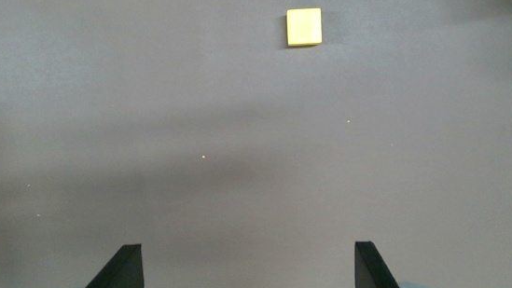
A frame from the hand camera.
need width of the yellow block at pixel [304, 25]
~4.8 cm
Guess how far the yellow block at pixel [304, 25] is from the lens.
~51.4 cm
